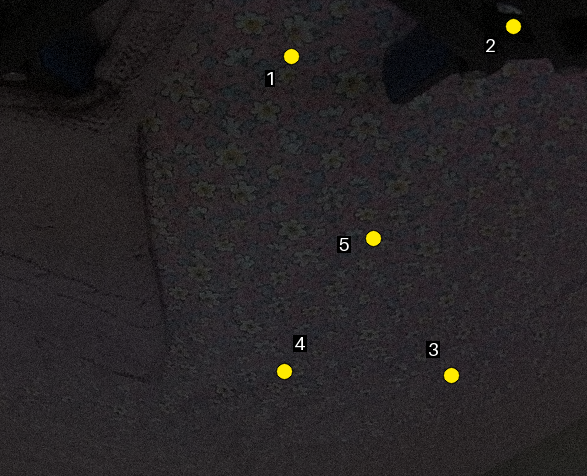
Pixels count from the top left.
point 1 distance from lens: 130 millimeters
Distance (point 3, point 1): 275 millimeters
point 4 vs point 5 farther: point 4
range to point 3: 315 millimeters
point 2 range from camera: 82 millimeters
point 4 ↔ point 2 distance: 234 millimeters
